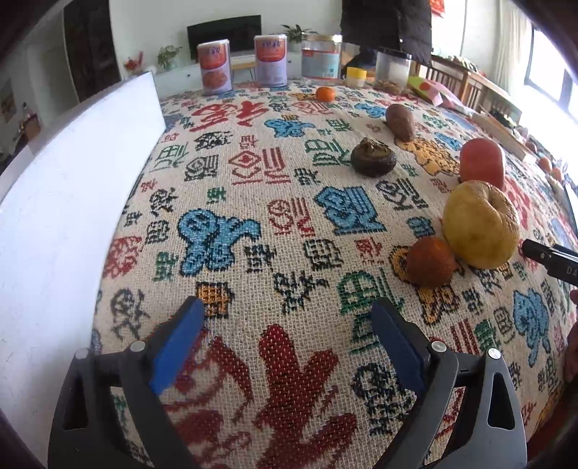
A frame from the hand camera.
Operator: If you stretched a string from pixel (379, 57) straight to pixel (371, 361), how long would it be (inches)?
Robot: I'd say 23.0 inches.
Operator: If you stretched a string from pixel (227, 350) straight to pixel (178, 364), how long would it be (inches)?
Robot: I'd say 1.2 inches.
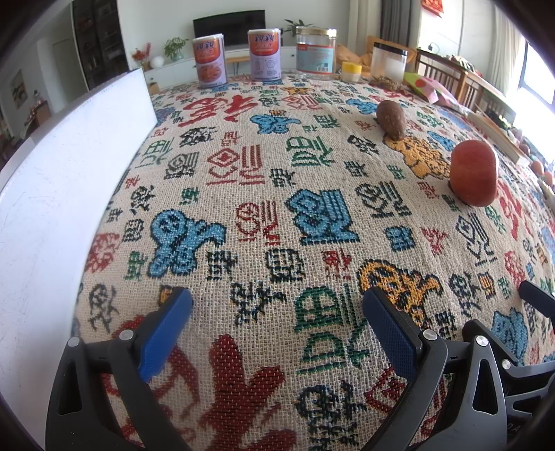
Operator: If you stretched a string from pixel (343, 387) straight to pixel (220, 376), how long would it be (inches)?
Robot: I'd say 2.4 inches.
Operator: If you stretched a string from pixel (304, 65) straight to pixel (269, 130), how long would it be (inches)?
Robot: I'd say 11.0 inches.
